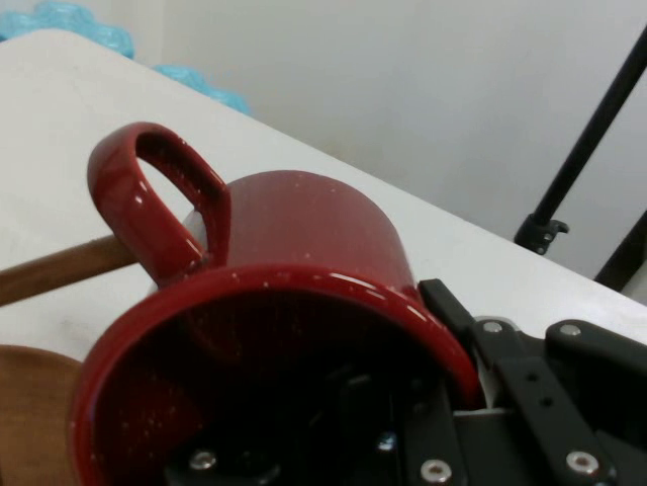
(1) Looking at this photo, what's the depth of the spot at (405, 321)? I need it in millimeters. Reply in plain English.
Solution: Measured from the camera, the spot at (405, 321) is 125 mm away.
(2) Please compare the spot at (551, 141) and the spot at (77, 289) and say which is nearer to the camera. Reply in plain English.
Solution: Weighing the spot at (551, 141) against the spot at (77, 289) for camera distance, the nearer is the spot at (77, 289).
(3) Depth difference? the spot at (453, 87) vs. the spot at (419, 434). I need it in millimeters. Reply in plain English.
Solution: Taking the spot at (419, 434) as the reference, the spot at (453, 87) is farther away by 719 mm.
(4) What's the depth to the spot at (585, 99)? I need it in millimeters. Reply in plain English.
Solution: Relative to the camera, the spot at (585, 99) sits at a depth of 781 mm.
